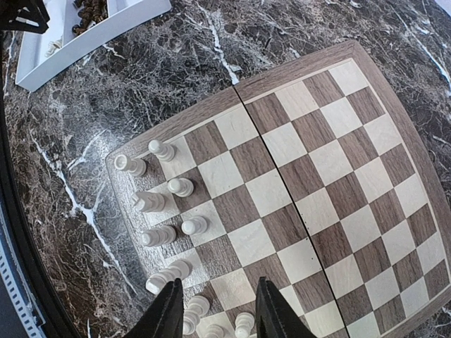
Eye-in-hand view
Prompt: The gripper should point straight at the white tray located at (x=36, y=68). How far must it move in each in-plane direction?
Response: 263 mm to the left / 107 mm up.

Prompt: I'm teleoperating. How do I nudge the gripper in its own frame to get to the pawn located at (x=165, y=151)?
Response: 45 mm to the left / 16 mm up / 120 mm forward.

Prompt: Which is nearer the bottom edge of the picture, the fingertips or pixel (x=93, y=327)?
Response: Pixel (x=93, y=327).

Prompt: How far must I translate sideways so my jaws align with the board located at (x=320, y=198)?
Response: 80 mm to the right.

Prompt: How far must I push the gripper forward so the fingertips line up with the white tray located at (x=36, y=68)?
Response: 232 mm.

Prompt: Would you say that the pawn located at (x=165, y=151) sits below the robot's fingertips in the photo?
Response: No.

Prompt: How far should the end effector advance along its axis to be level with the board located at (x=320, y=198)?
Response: 92 mm.

